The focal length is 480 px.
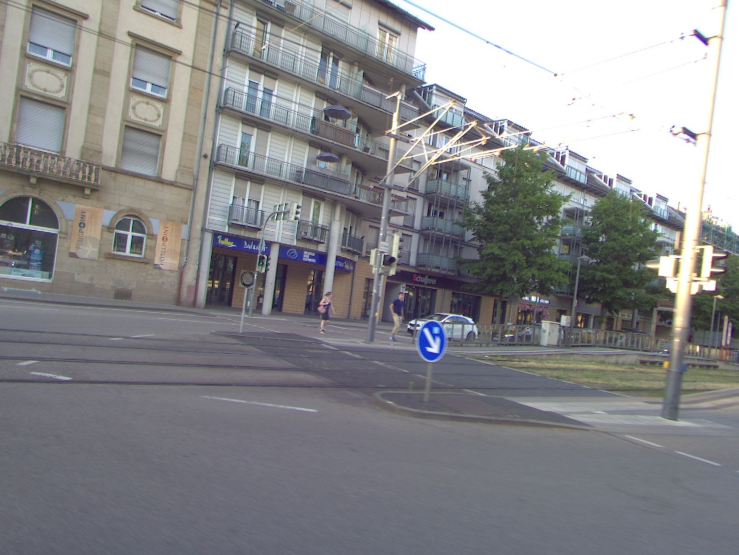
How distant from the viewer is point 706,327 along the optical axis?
63.1 m

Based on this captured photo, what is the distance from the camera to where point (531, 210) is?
32372 millimetres

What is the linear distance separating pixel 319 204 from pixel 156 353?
20.6m

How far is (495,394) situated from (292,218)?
1541 centimetres

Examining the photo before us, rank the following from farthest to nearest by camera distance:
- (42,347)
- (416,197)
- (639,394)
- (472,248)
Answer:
1. (472,248)
2. (416,197)
3. (639,394)
4. (42,347)

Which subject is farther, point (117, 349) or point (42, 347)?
point (117, 349)

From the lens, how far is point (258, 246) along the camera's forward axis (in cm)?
2636

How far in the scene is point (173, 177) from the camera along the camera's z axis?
915 inches

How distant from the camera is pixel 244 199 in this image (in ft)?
83.7

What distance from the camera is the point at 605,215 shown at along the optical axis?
45.6 meters

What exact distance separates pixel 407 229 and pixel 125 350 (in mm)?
29493

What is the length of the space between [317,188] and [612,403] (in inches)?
798

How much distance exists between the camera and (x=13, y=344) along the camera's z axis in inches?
320

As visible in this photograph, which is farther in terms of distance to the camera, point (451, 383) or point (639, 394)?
point (639, 394)

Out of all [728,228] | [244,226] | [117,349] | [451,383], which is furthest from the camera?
[728,228]

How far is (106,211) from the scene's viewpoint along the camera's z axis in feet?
70.8

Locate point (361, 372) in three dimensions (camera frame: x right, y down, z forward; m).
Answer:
(-0.17, 1.94, 10.23)

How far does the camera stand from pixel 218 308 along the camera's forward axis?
27.5 m

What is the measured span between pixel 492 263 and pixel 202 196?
783 inches

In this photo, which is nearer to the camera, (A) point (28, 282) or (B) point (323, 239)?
(A) point (28, 282)

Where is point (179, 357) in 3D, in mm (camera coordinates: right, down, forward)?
(-3516, 1429, 8864)

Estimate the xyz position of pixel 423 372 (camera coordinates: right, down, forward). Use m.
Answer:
(1.29, 2.17, 11.53)

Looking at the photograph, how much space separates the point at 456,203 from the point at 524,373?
25612 millimetres
